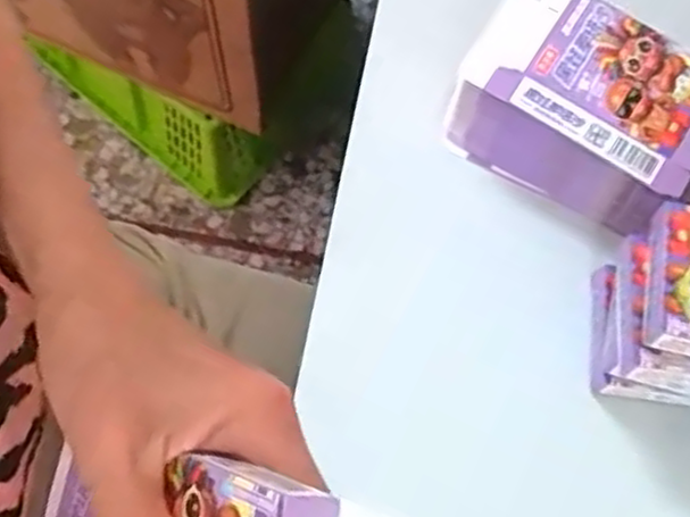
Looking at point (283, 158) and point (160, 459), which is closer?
point (160, 459)

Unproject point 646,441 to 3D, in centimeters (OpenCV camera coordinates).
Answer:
(15.6, 9.4, 41.4)

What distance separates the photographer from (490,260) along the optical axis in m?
0.46

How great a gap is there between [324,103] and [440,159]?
2.430ft

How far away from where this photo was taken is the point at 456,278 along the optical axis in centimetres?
46.6

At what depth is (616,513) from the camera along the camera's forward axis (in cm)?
40.7

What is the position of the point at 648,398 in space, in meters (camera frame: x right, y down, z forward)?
(0.158, 0.073, 0.417)

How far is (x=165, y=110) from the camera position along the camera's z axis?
1062mm

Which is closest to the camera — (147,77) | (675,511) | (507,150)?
(675,511)

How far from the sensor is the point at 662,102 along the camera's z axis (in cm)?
42.2

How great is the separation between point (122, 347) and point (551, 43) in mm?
292

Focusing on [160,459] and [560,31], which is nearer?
[160,459]

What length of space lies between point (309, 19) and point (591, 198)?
0.52 m

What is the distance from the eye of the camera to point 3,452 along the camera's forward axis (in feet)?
1.00

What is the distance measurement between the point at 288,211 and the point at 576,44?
771mm

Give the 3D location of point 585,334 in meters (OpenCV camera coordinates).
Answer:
(0.130, 0.041, 0.431)

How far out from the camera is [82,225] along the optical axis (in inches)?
10.89

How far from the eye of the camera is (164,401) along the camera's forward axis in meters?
0.25

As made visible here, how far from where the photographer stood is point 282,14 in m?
0.88

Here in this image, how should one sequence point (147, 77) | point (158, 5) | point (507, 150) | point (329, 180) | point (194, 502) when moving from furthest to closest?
point (329, 180)
point (147, 77)
point (158, 5)
point (507, 150)
point (194, 502)

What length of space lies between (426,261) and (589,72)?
0.462 ft

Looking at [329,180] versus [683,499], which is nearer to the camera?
[683,499]

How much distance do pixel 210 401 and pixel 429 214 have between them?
0.25 m
